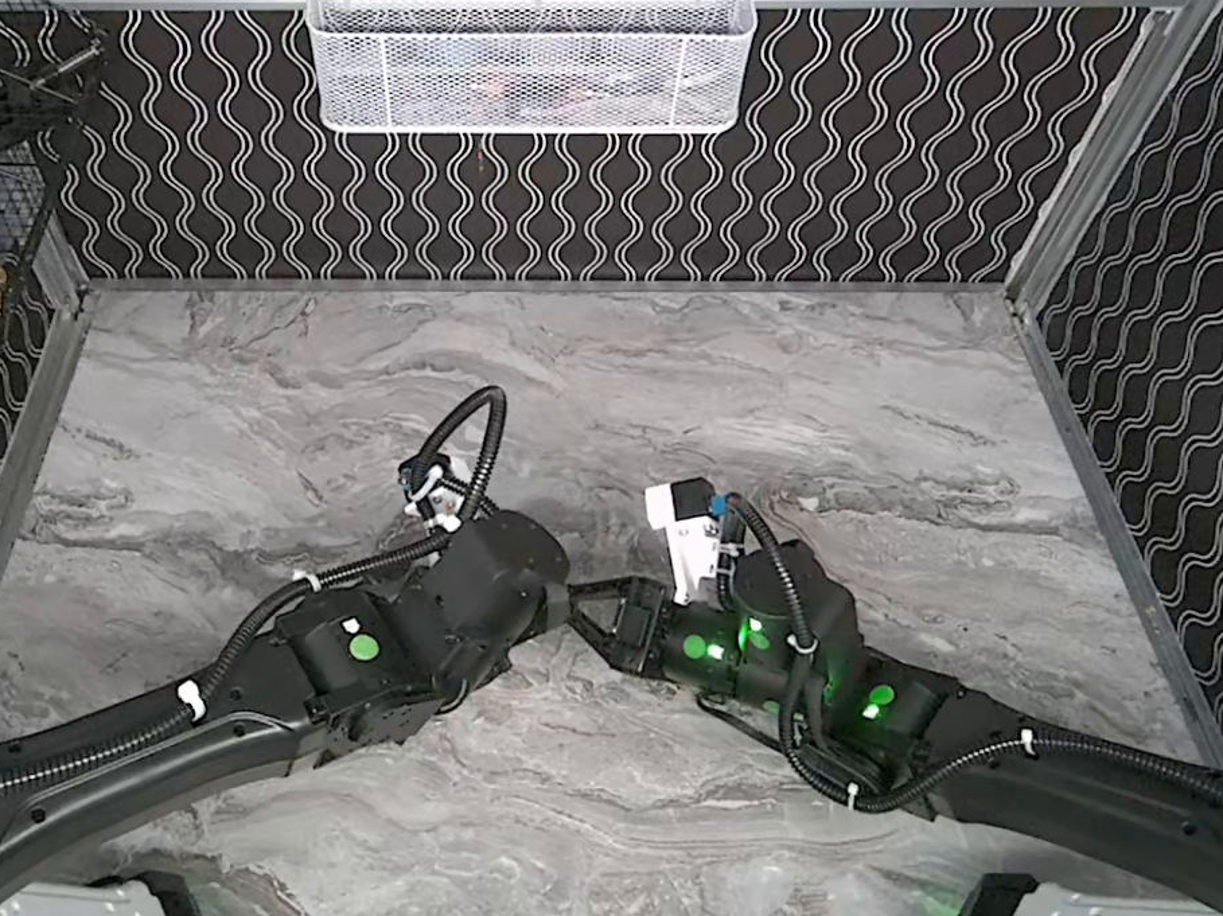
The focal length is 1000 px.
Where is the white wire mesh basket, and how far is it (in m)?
(615, 57), 0.962 m
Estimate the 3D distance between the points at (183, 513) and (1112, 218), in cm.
104.8
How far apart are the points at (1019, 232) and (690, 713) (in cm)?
72.8
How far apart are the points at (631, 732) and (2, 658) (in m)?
0.582
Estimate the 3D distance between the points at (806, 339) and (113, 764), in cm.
92.8
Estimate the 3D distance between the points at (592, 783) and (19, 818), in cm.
53.4
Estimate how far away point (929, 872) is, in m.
0.815
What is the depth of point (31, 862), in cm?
51.4
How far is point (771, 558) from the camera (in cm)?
57.9
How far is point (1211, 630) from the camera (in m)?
0.937
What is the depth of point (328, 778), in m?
0.864
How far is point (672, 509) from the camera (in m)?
0.729
